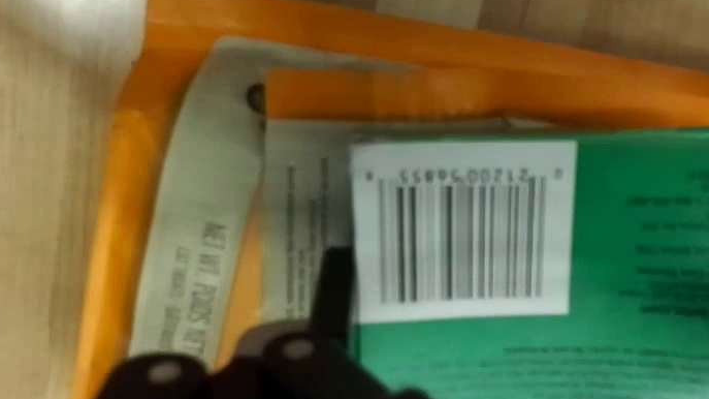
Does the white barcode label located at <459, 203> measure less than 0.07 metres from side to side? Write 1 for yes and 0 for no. 1
